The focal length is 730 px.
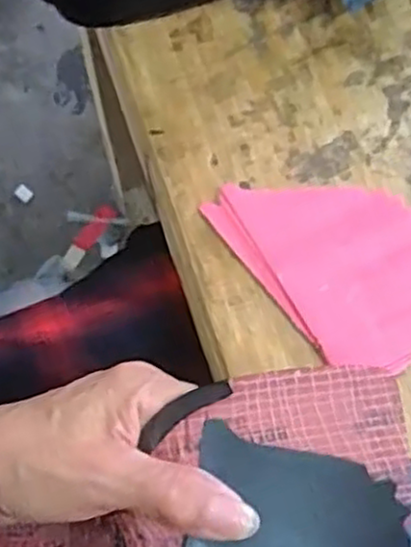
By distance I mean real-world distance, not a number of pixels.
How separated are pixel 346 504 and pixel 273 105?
10.00 inches

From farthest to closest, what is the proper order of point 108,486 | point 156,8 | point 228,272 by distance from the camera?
point 156,8 > point 228,272 > point 108,486

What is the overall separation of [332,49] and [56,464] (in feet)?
1.019

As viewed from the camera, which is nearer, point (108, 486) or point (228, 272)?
point (108, 486)

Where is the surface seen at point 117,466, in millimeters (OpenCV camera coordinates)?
(-33, 73, 272)

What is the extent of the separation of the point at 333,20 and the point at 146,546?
33.6 cm

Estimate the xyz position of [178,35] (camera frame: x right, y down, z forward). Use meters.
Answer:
(-0.016, -0.144, 0.456)

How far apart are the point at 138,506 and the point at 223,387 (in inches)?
2.24

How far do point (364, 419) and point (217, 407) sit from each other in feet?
0.194

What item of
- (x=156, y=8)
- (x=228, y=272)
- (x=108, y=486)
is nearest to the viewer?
(x=108, y=486)

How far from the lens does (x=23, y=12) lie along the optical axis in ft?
4.067

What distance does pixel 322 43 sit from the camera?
459mm

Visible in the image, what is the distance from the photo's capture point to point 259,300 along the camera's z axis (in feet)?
1.334

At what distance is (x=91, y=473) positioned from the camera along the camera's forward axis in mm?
269

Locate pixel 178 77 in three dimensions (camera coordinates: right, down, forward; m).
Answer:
(-0.016, -0.117, 0.449)

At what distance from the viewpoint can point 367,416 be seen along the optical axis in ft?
0.949

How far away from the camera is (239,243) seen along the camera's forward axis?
410 mm

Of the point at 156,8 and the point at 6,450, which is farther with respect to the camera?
the point at 156,8

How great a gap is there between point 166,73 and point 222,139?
0.054 meters

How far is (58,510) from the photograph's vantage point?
0.276 m

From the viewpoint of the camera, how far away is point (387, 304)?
397 mm

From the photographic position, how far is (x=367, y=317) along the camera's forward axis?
1.297 feet
